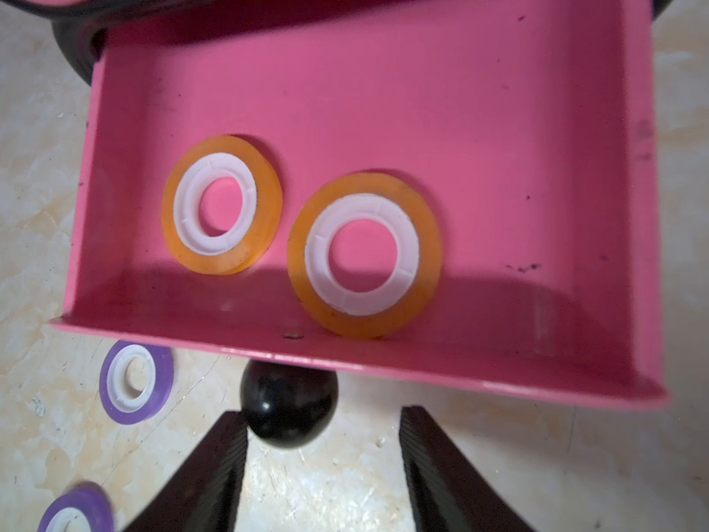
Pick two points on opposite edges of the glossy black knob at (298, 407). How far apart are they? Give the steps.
Real size ~ 2.8 cm
Edges: (240, 399), (332, 412)
Size in pixels = sqrt((332 - 240)**2 + (412 - 399)**2) = 93 px
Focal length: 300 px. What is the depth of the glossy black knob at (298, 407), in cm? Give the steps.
Distance = focal length * real size / size in pixels = 300 * 2.8 / 93 = 9.0 cm
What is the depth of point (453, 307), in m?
0.104
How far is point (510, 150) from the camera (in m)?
0.101
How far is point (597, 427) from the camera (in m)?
0.138
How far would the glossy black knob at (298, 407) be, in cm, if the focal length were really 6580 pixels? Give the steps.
Distance = focal length * real size / size in pixels = 6580 * 2.8 / 93 = 198.1 cm
